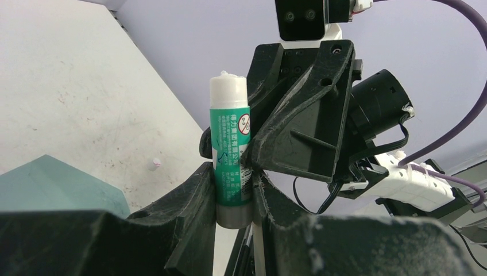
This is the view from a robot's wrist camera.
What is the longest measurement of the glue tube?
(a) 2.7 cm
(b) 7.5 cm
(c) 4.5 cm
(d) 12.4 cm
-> b
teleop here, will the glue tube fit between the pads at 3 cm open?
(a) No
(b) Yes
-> b
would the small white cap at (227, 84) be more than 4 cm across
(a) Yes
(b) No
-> b
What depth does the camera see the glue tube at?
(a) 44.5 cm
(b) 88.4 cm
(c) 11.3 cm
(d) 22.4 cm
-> c
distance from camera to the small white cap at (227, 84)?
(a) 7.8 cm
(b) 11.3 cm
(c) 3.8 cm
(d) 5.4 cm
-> b
